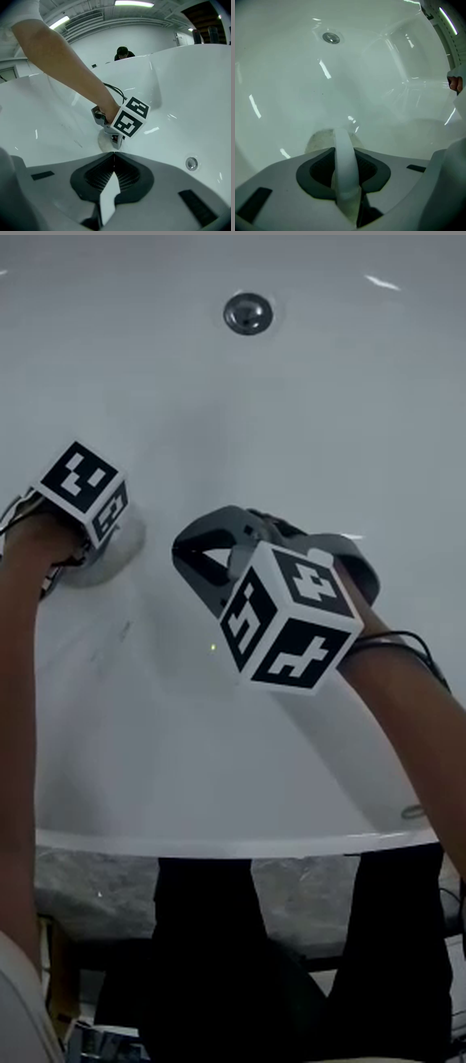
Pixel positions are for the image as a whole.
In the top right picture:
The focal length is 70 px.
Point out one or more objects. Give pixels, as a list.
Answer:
- cloth (344,167)

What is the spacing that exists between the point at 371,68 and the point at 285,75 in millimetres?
307

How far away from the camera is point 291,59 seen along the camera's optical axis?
10.3 centimetres

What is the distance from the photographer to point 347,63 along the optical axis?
0.632 feet

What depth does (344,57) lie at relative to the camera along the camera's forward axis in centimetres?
18.6

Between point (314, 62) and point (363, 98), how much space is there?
0.619 ft

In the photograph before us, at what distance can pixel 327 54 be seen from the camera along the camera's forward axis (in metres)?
0.154

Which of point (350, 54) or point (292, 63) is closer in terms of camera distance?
point (292, 63)

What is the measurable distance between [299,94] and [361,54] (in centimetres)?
27.4

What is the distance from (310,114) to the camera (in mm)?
147

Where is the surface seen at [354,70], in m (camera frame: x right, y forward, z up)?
(0.017, 0.210, 0.153)

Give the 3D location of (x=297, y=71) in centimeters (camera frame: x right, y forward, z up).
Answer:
(-12.5, 11.8, 11.0)

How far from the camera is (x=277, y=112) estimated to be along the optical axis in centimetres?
10.1

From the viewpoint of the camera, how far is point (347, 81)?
19.8cm

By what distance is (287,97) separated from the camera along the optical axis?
0.113 metres

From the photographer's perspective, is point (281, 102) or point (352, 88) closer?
point (281, 102)

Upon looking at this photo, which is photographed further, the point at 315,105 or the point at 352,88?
the point at 352,88

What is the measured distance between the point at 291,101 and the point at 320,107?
0.232 feet
